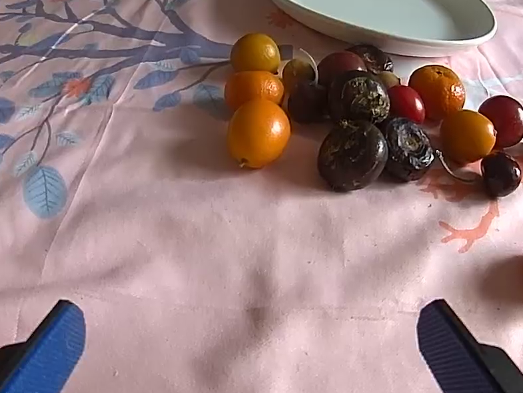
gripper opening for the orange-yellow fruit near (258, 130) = 36 millimeters
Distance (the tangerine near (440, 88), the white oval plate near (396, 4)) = 205 millimeters
